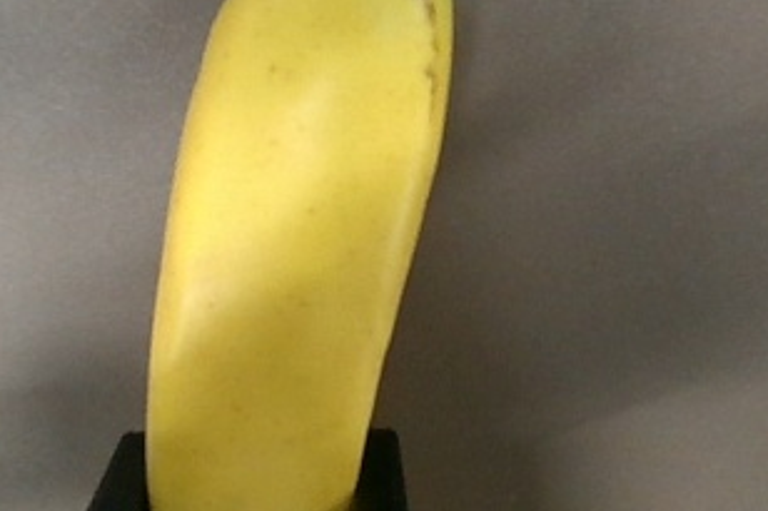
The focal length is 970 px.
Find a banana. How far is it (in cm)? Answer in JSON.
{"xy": [315, 125], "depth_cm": 12.2}
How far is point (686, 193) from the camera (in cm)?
15.5
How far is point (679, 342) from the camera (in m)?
0.162
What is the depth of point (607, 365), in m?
0.163
